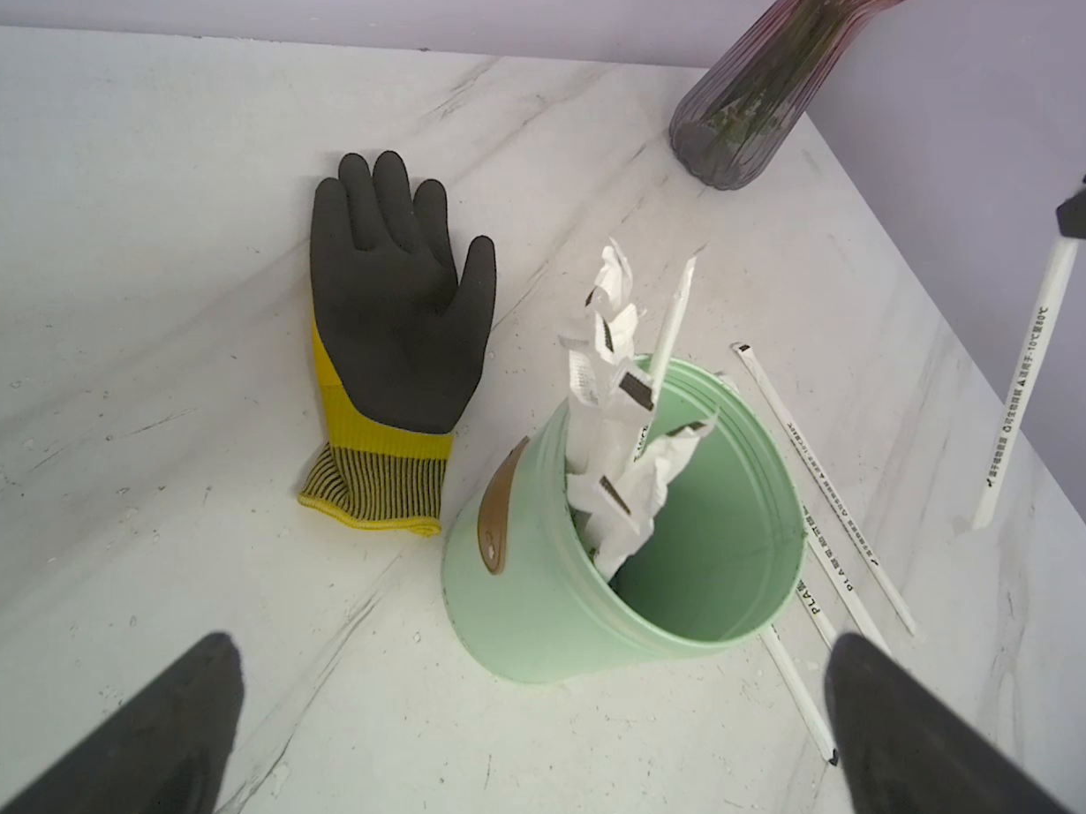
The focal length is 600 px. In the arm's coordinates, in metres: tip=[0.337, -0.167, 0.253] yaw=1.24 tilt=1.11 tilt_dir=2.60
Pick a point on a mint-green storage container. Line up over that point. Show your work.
Mint-green storage container: pixel (540, 619)
Going straight down, the gripper lands at: (350, 734)
Gap right in the image ≈ 0.053 m
Gap up in the image ≈ 0.032 m
Image right, in the arm's axes = (cos(yaw), sin(yaw)) = (cos(1.24), sin(1.24)) = (0.325, 0.946)
Image up, in the arm's axes = (-sin(yaw), cos(yaw)) = (-0.946, 0.325)
Move = gap right * image right + gap up * image up = 0.053 * (0.325, 0.946) + 0.032 * (-0.946, 0.325) = (-0.013, 0.061) m
Target = tip + move = (0.337, -0.167) + (-0.013, 0.061) = (0.324, -0.106) m
Distance to move = sqrt((-0.013)^2 + 0.061^2) = 0.062 m
Lined up before moving (within 0.02 m)? 0.062 >= 0.02, so no
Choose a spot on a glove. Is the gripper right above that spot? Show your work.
Glove: pixel (399, 318)
Going straight down, the gripper lands at: (350, 734)
Gap right in the image ≈ -0.009 m (measured parallel to the ground, though from here the point appears right of the landing spot)
Gap up in the image ≈ 0.201 m
Image right, in the arm's axes = (cos(yaw), sin(yaw)) = (cos(1.24), sin(1.24)) = (0.325, 0.946)
Image up, in the arm's axes = (-sin(yaw), cos(yaw)) = (-0.946, 0.325)
Move = gap right * image right + gap up * image up = -0.009 * (0.325, 0.946) + 0.201 * (-0.946, 0.325) = (-0.193, 0.057) m
Target = tip + move = (0.337, -0.167) + (-0.193, 0.057) = (0.144, -0.110) m
Distance to move = sqrt((-0.193)^2 + 0.057^2) = 0.201 m
Lined up (within 0.02 m)? 0.201 >= 0.02, so no
